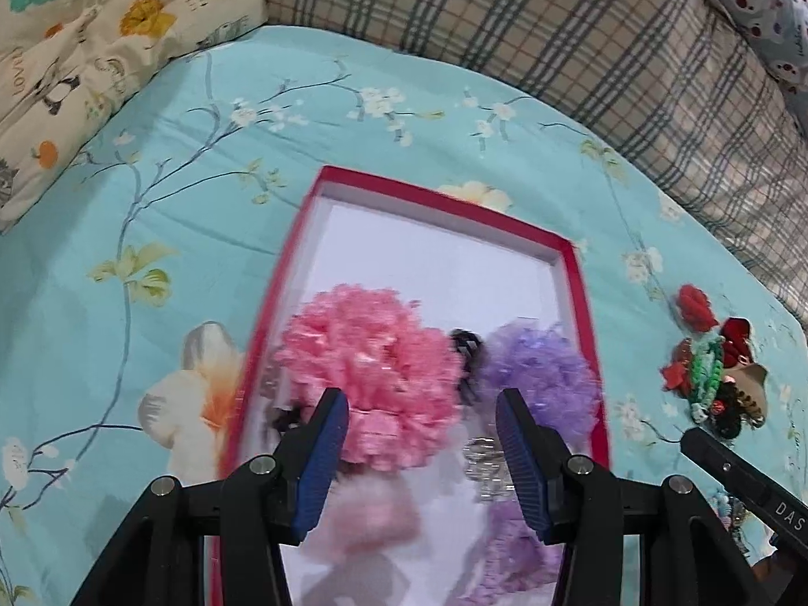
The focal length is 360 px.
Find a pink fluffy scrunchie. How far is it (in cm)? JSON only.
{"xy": [375, 371], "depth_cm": 15.5}
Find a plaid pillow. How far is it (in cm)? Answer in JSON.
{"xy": [554, 13], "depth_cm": 28.3}
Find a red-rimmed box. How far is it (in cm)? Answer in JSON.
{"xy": [578, 284], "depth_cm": 26.5}
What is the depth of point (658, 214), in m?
0.382
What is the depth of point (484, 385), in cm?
19.0
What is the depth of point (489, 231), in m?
0.280
